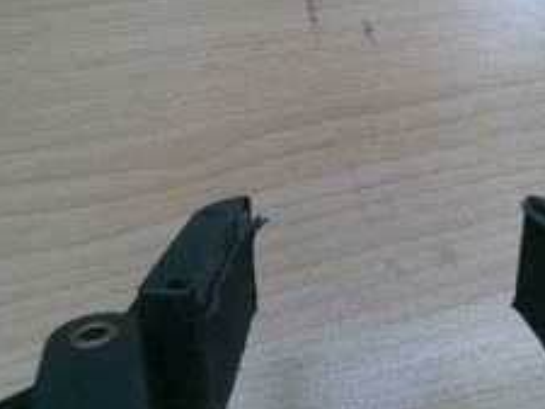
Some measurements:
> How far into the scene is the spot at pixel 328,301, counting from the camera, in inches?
approximately 5.9 inches
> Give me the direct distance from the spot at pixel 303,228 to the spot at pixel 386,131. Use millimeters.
approximately 47 millimeters
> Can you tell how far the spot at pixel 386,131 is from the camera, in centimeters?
approximately 17.9 centimeters
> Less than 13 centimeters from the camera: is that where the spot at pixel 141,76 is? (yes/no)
no
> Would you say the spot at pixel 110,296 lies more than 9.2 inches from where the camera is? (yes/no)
no
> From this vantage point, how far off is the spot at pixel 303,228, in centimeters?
approximately 16.2 centimeters
